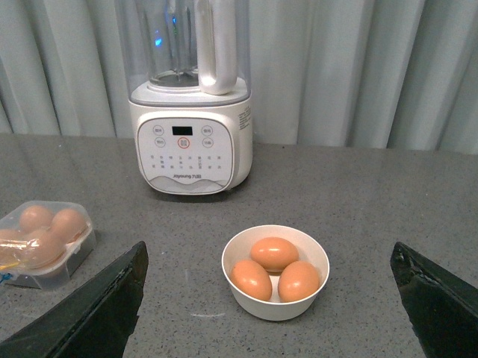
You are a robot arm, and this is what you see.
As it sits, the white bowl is 0.044 meters tall.
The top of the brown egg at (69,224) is 0.058 meters above the table.
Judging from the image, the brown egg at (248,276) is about 0.047 meters long.
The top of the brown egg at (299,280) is 0.043 meters above the table.
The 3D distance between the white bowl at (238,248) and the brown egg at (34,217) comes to 0.268 meters.
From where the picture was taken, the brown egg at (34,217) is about 0.383 meters away.
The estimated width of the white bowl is 0.115 meters.
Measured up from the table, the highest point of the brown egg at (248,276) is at 0.043 meters.
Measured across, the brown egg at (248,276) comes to 0.033 meters.
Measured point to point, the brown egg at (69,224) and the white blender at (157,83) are 0.259 meters apart.
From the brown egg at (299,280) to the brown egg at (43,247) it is 0.292 meters.
